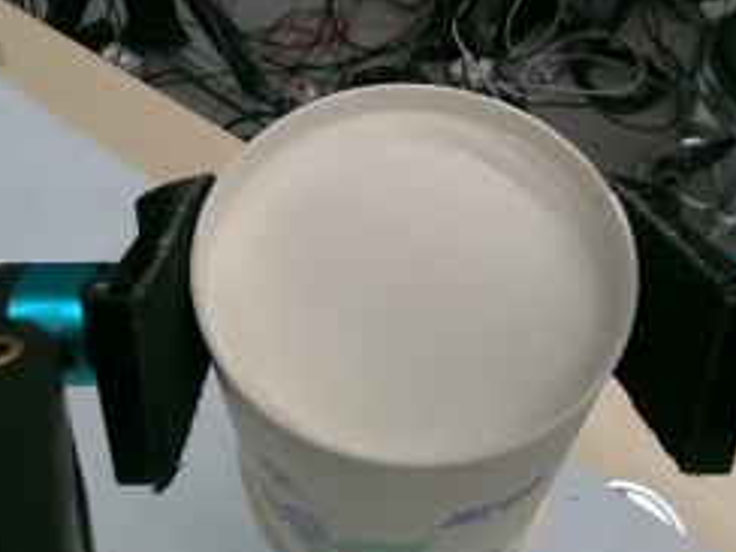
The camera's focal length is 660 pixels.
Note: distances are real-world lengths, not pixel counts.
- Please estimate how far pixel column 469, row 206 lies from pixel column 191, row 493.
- ~25.2 centimetres
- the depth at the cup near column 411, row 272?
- ~8.9 centimetres
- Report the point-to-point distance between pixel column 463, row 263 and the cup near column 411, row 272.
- ~0.7 centimetres
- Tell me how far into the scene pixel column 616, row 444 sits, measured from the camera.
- ~34.1 centimetres
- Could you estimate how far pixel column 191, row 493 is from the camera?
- ~30.0 centimetres
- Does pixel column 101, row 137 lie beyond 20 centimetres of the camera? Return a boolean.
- true
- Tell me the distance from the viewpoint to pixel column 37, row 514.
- ~5.1 centimetres
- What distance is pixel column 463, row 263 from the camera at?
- ~9.0 centimetres
